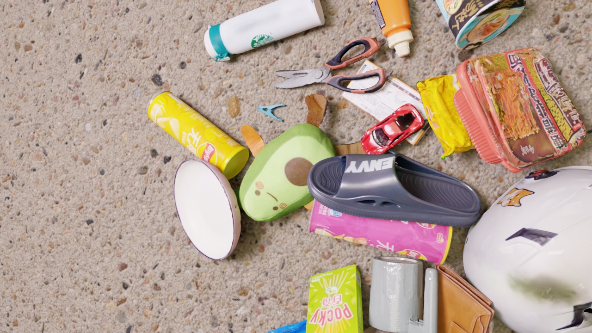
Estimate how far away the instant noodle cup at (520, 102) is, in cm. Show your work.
Opposite edges: (489, 54), (542, 161)
Physical size across the line of sight ≈ 16.9 cm
Size in the image = √((542 - 489)² + (161 - 54)²) = 119 px
Focal length ≈ 420 px
Depth = focal length × physical size / size in the image = 420 × 16.9 / 119 = 59.6 cm
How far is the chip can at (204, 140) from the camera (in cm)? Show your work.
Opposite edges: (150, 99), (243, 168)
Physical size across the line of sight ≈ 22.1 cm
Size in the image = √((243 - 150)² + (168 - 99)²) = 116 px
Depth = focal length × physical size / size in the image = 420 × 22.1 / 116 = 80.0 cm
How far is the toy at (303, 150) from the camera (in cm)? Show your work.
Opposite edges: (239, 198), (360, 142)
Physical size across the line of sight ≈ 22.8 cm
Size in the image = √((360 - 239)² + (198 - 142)²) = 133 px
Depth = focal length × physical size / size in the image = 420 × 22.8 / 133 = 72.0 cm
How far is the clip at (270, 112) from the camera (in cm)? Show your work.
Opposite edges: (257, 107), (282, 121)
Physical size across the line of sight ≈ 5.4 cm
Size in the image = √((282 - 257)² + (121 - 107)²) = 29 px
Depth = focal length × physical size / size in the image = 420 × 5.4 / 29 = 78.2 cm
